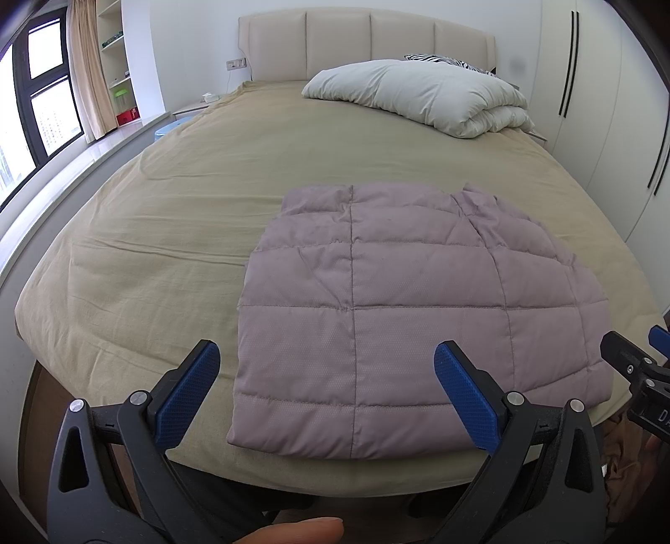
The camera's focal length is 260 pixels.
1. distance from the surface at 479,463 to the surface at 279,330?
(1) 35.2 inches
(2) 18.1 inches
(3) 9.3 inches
(3)
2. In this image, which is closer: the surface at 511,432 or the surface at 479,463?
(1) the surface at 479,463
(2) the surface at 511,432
(2)
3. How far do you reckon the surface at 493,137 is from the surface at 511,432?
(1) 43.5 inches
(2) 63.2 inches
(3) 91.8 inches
(1)
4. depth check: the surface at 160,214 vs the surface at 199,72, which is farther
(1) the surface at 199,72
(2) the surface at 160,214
(1)
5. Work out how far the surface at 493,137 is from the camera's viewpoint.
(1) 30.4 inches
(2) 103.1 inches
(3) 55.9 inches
(1)
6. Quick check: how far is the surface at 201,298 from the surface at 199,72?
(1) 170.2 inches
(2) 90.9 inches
(2)
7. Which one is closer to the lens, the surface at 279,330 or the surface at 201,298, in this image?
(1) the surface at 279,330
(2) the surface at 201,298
(1)
